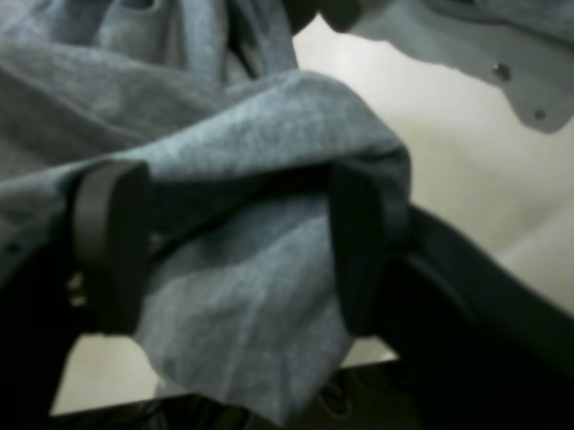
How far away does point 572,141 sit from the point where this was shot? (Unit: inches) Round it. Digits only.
10
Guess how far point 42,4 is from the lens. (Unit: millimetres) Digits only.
215
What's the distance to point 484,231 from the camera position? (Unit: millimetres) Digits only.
244
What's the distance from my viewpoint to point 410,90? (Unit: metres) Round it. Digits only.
0.25
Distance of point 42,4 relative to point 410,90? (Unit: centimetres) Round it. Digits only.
21
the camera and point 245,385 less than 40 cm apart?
yes
